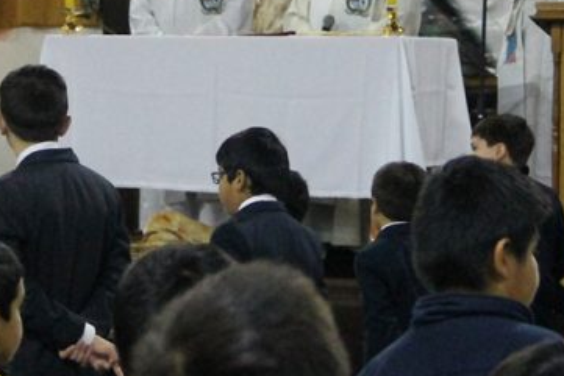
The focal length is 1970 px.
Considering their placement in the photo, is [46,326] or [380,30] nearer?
[46,326]

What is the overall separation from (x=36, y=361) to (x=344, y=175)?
2703mm

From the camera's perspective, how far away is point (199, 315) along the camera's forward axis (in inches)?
65.6

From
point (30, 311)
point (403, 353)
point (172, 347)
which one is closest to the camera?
point (172, 347)

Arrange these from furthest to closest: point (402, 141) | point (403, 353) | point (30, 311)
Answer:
point (402, 141) > point (30, 311) > point (403, 353)

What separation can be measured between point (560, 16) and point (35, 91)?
275 cm

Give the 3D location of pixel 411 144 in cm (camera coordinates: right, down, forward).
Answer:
(46, -16, 700)

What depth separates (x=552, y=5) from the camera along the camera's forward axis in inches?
273

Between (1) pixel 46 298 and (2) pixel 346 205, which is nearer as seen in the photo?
(1) pixel 46 298

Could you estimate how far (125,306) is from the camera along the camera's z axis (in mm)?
2848

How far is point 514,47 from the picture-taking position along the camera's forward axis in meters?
8.19

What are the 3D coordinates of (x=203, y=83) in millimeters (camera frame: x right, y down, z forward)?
(-291, -389, 7329)

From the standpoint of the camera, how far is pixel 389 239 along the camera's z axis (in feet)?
16.0

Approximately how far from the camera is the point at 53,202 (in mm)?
4623

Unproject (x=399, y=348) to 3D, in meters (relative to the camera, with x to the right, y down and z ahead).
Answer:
(0.17, 0.24, 2.95)

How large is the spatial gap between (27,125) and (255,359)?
3190 mm

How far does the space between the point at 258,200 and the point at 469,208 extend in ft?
6.71

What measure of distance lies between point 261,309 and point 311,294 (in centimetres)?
7

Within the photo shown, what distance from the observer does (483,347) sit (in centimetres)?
290

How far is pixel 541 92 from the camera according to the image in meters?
8.17

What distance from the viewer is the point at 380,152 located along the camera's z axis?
7.06 m

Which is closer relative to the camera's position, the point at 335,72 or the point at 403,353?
the point at 403,353

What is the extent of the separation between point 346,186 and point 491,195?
13.4 feet
